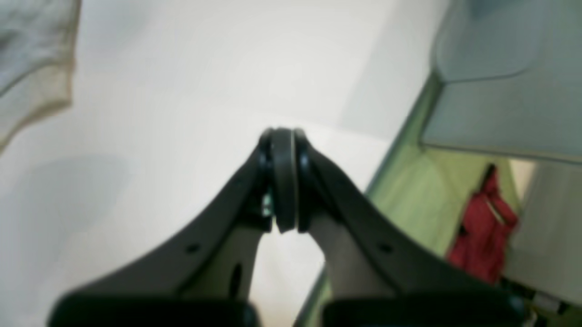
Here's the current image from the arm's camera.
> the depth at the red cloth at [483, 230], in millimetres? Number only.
655
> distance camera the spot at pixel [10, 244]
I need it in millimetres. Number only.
139
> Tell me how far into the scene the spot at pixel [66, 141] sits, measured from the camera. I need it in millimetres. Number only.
144
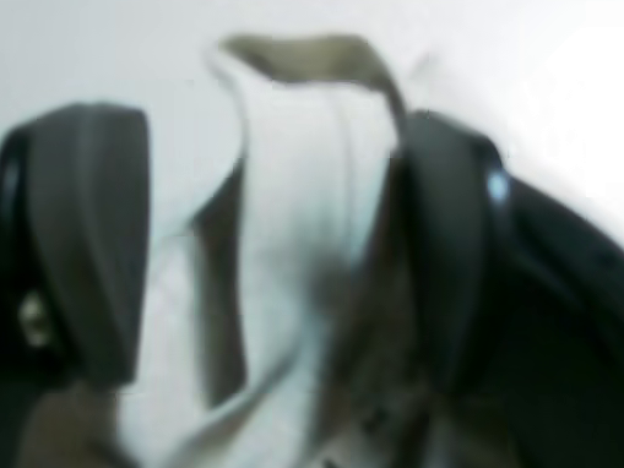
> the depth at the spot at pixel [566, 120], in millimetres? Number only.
172
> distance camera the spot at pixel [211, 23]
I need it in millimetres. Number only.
193
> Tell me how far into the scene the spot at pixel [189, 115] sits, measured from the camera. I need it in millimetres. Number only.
188
